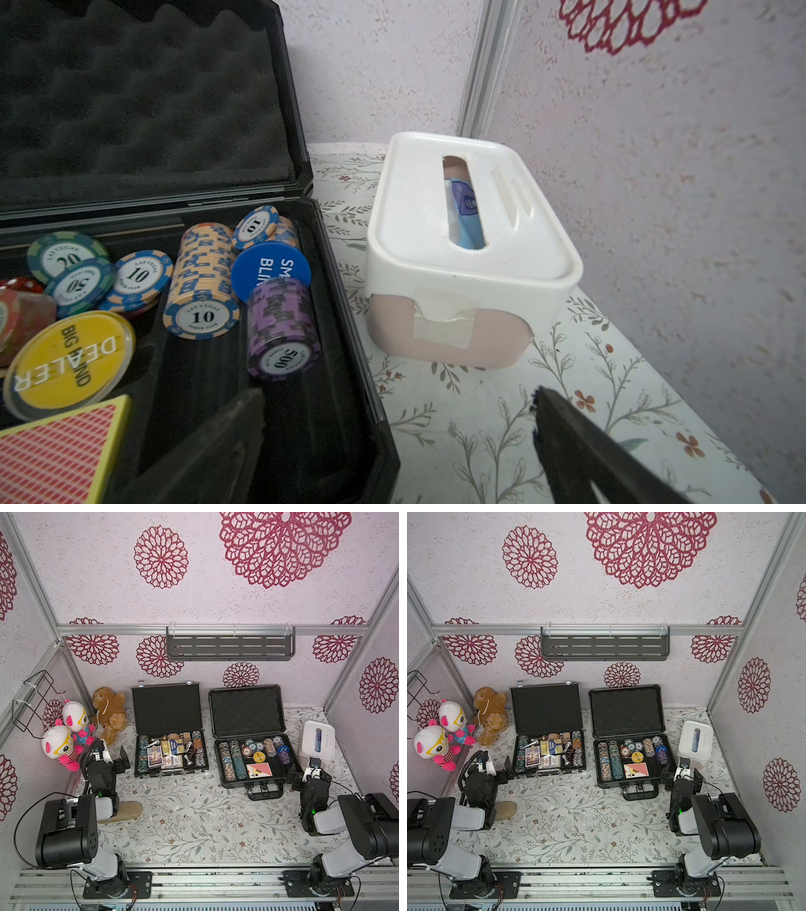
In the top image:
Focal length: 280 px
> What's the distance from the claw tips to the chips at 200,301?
~5.7 in
